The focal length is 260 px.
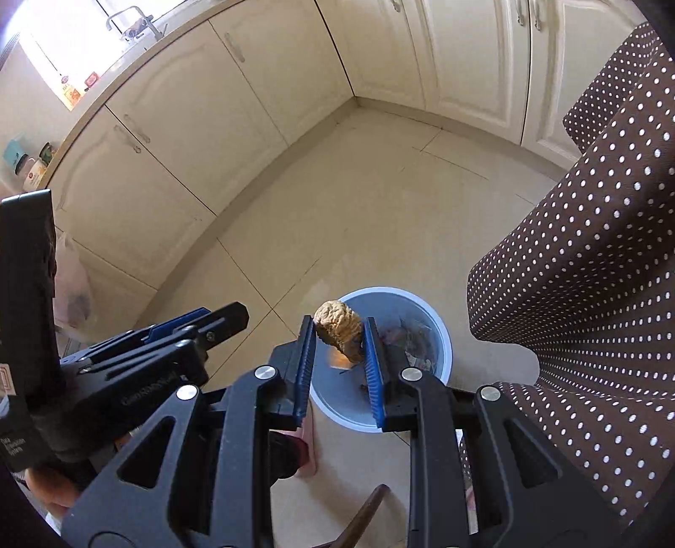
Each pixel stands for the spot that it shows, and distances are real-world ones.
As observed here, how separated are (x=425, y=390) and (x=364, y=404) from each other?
518 mm

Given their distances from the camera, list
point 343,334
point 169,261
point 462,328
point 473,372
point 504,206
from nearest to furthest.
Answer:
point 343,334
point 473,372
point 462,328
point 504,206
point 169,261

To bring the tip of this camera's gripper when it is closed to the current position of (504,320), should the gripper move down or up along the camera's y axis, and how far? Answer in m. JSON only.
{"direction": "down", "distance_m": 0.039}

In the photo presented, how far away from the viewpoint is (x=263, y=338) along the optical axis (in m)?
0.764

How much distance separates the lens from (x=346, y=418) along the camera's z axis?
361 mm

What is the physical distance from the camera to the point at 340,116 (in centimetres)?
113.2

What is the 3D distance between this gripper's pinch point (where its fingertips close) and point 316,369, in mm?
342

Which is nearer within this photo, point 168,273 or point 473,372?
point 473,372

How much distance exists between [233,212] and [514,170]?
1.120 m

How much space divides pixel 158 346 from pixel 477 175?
3.086ft

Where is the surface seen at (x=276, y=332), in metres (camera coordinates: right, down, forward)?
(-0.189, 0.223, 0.758)

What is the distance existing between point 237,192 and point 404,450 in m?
1.068

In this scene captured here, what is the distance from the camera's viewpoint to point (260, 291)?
84.7 cm

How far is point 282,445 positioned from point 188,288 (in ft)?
2.624

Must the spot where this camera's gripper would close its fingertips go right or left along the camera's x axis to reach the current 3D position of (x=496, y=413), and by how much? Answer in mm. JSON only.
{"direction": "right", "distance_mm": 44}

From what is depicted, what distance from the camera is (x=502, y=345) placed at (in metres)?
0.532

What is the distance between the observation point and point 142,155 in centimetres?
62.8

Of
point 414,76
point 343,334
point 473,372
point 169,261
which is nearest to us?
point 343,334

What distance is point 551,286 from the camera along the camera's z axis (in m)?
0.165

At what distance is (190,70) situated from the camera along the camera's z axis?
1.883ft

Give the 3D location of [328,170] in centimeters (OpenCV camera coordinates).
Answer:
(-4.3, -35.8, 100.9)

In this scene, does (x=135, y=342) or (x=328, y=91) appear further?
(x=328, y=91)

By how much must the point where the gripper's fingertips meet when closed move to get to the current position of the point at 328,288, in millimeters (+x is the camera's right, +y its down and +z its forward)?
(-34, 49, 641)

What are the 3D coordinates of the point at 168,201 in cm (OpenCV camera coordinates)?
(-62.5, -21.2, 79.3)

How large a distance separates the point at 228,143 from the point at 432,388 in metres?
1.010

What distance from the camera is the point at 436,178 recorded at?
32.43 inches

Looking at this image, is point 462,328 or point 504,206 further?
point 504,206
